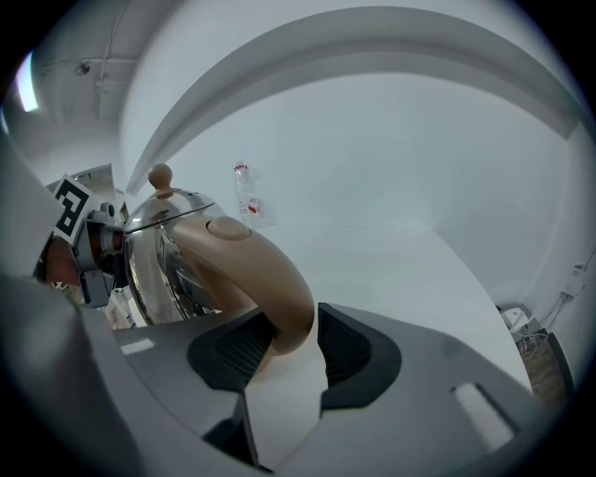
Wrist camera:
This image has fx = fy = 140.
can see the beige handle = yep
lens-to-spot at column 312, row 132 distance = 38.9 cm
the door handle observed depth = not in frame
